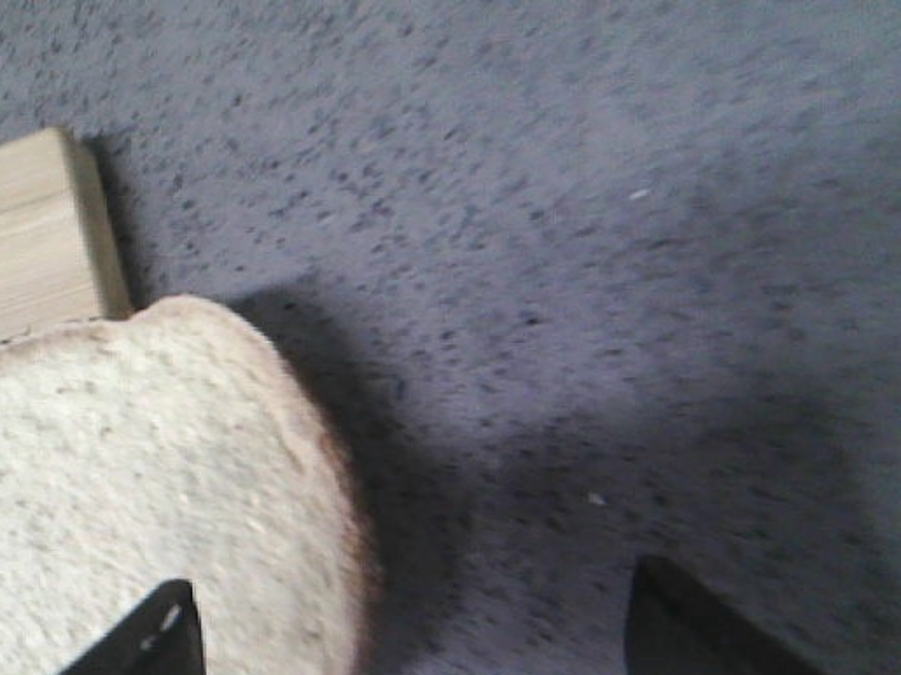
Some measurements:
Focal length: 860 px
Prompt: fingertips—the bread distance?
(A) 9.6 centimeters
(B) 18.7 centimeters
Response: (A) 9.6 centimeters

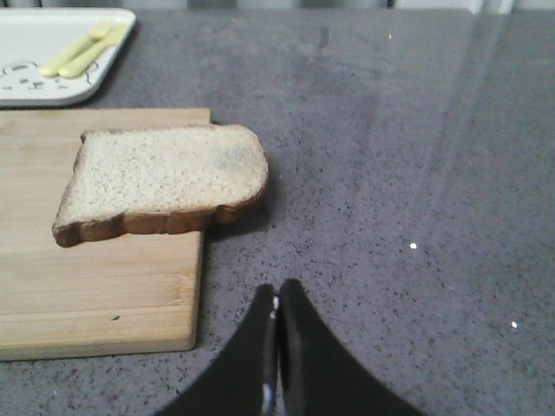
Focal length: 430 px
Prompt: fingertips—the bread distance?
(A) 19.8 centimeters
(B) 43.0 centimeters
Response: (A) 19.8 centimeters

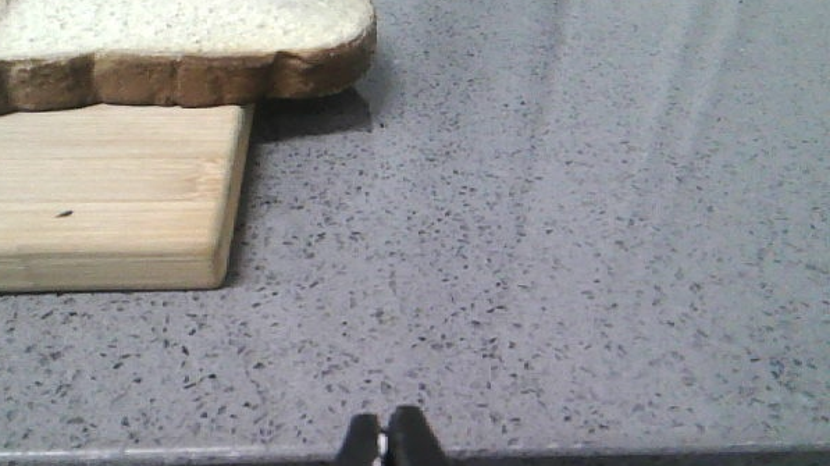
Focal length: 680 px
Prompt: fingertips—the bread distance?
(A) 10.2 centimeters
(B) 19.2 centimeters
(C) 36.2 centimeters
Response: (B) 19.2 centimeters

